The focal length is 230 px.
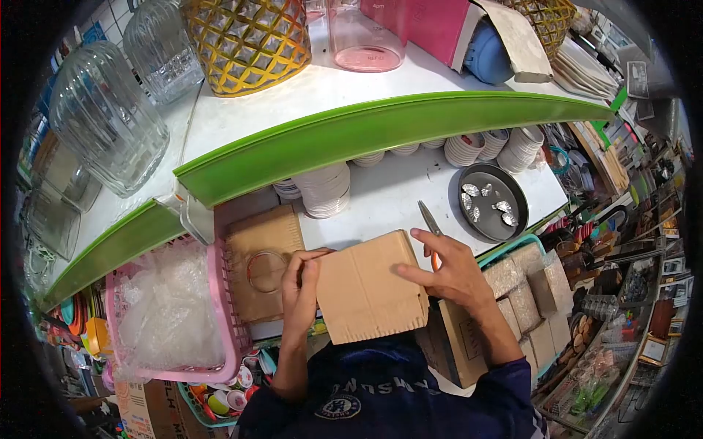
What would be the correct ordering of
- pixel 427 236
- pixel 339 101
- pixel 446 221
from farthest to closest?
1. pixel 446 221
2. pixel 427 236
3. pixel 339 101

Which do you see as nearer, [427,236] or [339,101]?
[339,101]

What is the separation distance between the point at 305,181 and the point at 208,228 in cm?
25.7

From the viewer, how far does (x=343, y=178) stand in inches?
16.30

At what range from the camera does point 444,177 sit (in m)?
0.533

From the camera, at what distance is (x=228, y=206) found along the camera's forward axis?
44.5 centimetres

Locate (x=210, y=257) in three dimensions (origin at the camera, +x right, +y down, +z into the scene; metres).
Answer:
(-0.237, 0.065, 0.304)

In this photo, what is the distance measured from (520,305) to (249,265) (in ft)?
2.200

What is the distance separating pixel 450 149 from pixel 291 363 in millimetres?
568

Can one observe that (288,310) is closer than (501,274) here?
Yes

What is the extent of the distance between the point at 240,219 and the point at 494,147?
637mm

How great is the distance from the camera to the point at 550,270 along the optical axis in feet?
1.356

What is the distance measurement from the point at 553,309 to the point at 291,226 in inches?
27.45

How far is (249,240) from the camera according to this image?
40.5 cm

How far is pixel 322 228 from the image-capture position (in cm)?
47.6

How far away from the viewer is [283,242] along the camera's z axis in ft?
1.331

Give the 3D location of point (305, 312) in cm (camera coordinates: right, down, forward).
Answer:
(-6.8, 12.5, 27.2)

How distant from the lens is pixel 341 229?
47.5 centimetres

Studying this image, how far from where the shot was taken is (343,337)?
26.4cm

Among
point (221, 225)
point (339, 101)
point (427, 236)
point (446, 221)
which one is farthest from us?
point (446, 221)

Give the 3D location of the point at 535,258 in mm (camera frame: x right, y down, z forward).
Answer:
(539, 122, 510)

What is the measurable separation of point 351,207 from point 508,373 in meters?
0.480
